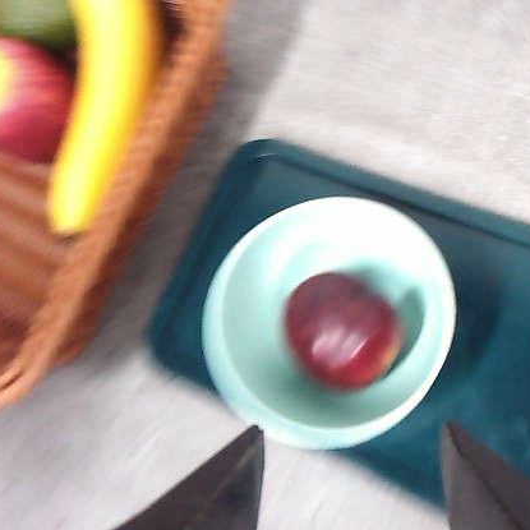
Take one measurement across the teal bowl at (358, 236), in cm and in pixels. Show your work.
True size ≈ 12.1 cm
Edges: (227, 256), (430, 384)
Size in the image = √((430 - 227)² + (384 - 256)²) = 240 px
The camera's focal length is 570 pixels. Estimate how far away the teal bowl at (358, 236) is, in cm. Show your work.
Distance from the camera = focal length · true size / size in the image = 570 · 12.1 / 240 = 28.7 cm
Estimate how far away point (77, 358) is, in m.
0.37
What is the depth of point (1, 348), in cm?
35.1
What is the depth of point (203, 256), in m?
0.36
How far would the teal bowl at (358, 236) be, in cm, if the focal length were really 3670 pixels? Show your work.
Distance from the camera = focal length · true size / size in the image = 3670 · 12.1 / 240 = 185.0 cm
